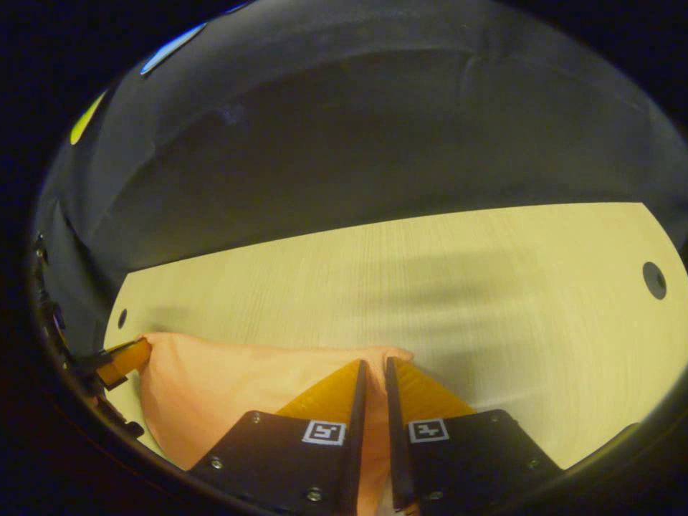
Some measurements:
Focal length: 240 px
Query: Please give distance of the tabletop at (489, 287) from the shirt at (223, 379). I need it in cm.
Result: 26.9 centimeters
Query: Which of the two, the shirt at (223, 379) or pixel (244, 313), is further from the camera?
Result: pixel (244, 313)
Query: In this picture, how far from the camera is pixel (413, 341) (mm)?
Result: 160 millimeters
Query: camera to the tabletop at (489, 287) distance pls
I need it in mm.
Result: 167 millimeters
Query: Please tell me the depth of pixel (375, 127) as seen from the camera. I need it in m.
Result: 0.175 meters
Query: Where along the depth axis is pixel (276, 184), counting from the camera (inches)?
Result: 9.3 inches
